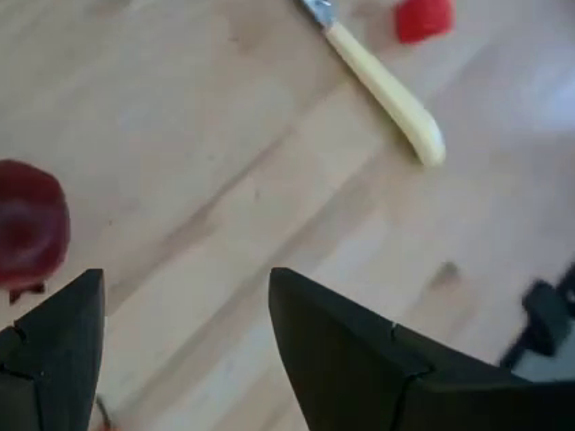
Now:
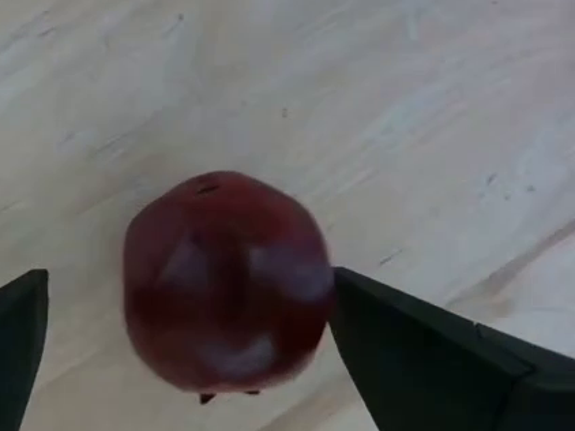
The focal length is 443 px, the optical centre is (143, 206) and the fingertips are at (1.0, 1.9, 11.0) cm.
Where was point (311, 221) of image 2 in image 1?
[55, 182]
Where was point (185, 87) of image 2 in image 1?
out of view
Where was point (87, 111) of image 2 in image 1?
out of view
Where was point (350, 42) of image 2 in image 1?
[92, 76]
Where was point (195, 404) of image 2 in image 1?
[7, 305]
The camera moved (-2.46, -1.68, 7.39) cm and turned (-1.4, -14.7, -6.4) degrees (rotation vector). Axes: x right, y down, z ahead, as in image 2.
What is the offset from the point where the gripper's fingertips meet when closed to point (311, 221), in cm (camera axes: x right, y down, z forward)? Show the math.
In image 1: (55, 182)
Lens distortion: small
Without the rotation = (55, 182) rotated by (1.4, 14.7, 6.4) degrees = (173, 168)
Parallax in x = 173 − 311 = -138 px
Pixels from centre = 173 − 143 = 30 px
Depth = (focal length × move right − pixels from centre × move ahead) ÷ parallax = (443 × (-2.46) − 30 × 7.39) ÷ (-138) = (-1089.78 − 221.7) ÷ (-138) = -1311.48 ÷ (-138) = 9.5 cm
Right of the camera = (x − centre x) × depth ÷ focal length = (311 − 143) × 9.5 ÷ 443 = 3.6 cm
Down from the camera = (y − centre y) × depth ÷ focal length = (221 − 206) × 9.5 ÷ 443 = 0.3 cm
From the fingertips = (right, down, depth) − fingertips = (3.6, 0.3, 9.5) − (1.0, 1.9, 11.0) = (2.6, -1.6, -1.5) cm
Is that point where the fingertips would close? no
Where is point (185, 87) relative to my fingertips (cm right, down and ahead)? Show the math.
In image 1: out of view, so can't triangulate
Depth by eye ≈ 11.9 cm
Right of the camera = (x − centre x) × depth ÷ focal length = (185 − 143) × 11.9 ÷ 443 = 1.1 cm
Down from the camera = (y − centre y) × depth ÷ focal length = (87 − 206) × 11.9 ÷ 443 = -3.2 cm
From the fingertips = (right, down, depth) − fingertips = (1.1, -3.2, 11.9) − (1.0, 1.9, 11.0) = (0.1, -5.1, 0.9) cm
Is that point where the fingertips would close? no
